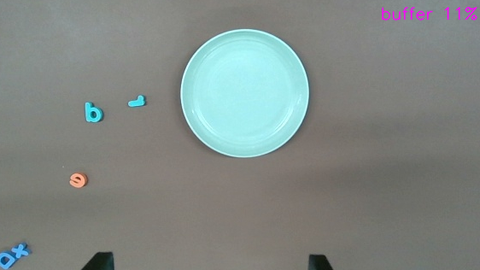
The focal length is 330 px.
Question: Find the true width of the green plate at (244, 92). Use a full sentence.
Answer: Measured across, the green plate at (244, 92) comes to 19.8 cm.

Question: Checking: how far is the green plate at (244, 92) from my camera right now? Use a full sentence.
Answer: Relative to the camera, the green plate at (244, 92) sits at a depth of 53.1 cm.

